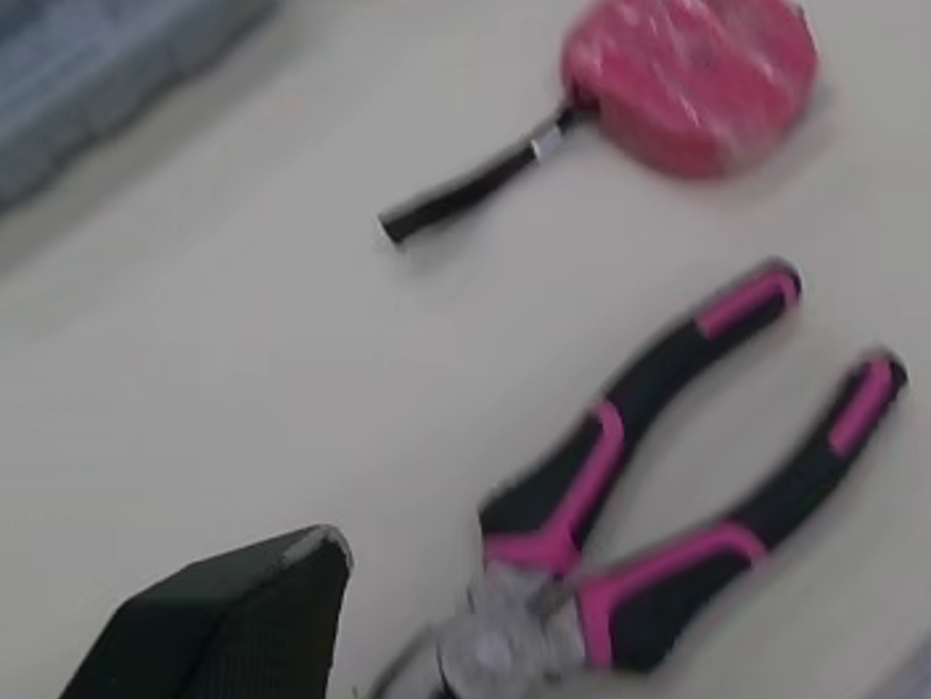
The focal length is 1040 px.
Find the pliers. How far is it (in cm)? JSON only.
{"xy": [538, 620], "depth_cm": 20.8}
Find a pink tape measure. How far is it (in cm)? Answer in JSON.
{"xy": [691, 64], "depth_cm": 24.8}
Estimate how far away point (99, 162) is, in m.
0.224
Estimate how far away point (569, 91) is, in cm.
25.0
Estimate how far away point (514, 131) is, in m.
0.246
